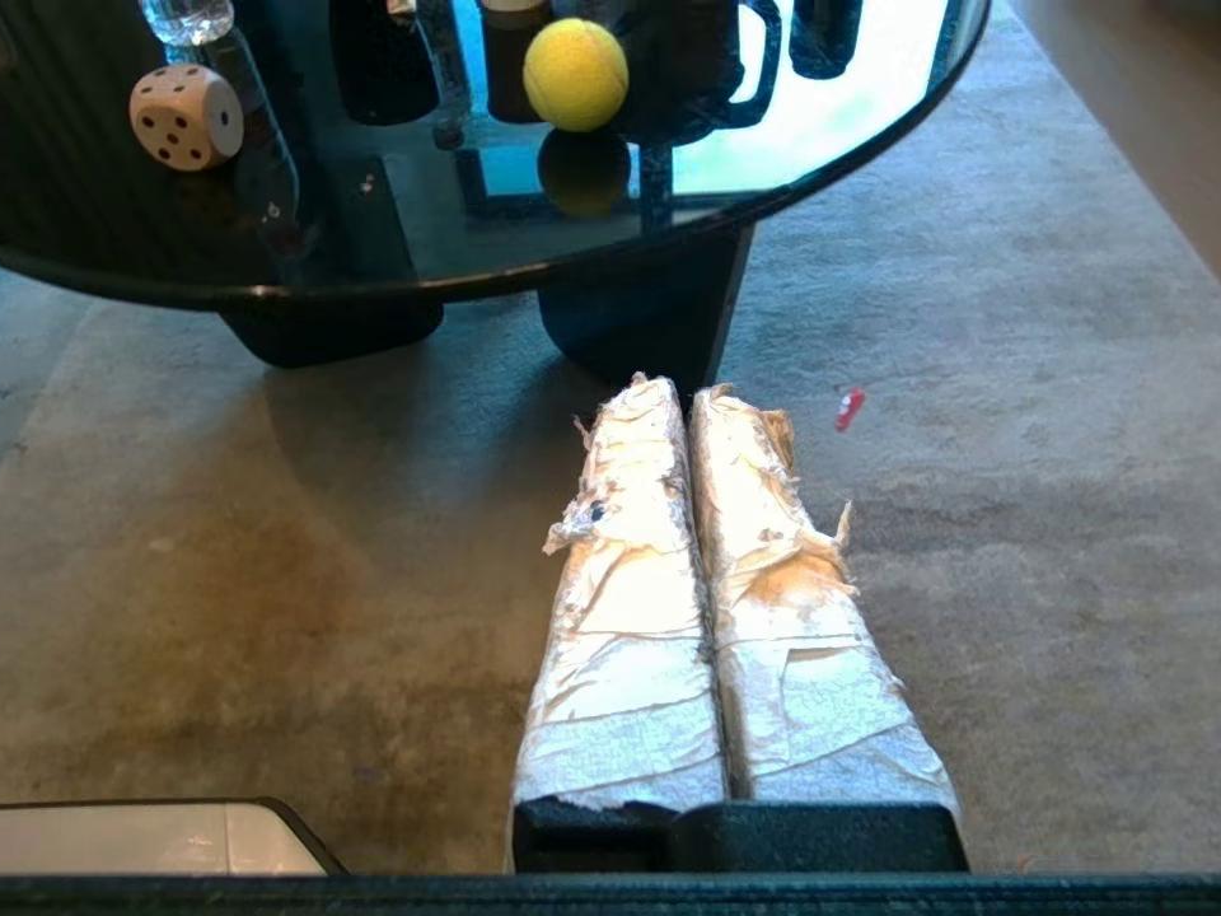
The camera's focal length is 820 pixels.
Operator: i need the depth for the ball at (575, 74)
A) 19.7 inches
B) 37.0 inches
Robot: A) 19.7 inches
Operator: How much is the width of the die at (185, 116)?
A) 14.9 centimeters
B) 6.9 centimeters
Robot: B) 6.9 centimeters
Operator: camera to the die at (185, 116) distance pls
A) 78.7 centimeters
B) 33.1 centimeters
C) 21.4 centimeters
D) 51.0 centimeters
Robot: D) 51.0 centimeters
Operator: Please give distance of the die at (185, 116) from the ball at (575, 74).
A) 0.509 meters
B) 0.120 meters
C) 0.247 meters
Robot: C) 0.247 meters
